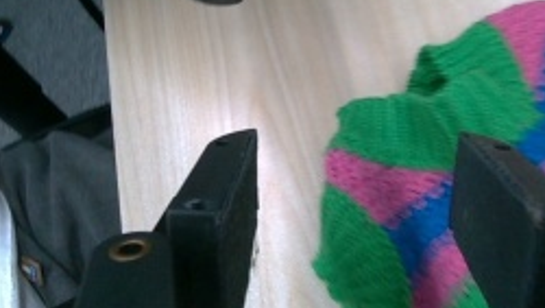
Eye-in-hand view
Input: Which is nearer to the camera, would you say: the point at [18, 182] or the point at [478, 125]?
Output: the point at [478, 125]
Input: Which is nearer to the camera, would you say: the point at [286, 263] or the point at [7, 212]?
Output: the point at [286, 263]
Input: What is the direct line distance between the point at [286, 263] and the point at [260, 29]?
Output: approximately 0.108 m
Input: camera to the point at [260, 29] distance pls
Output: approximately 0.223 m
Input: Can you tell how far the point at [147, 123] is from the camera?
Output: approximately 0.224 m
Input: I'm wondering how far the point at [478, 125] is from the point at [18, 182].
Output: approximately 0.326 m
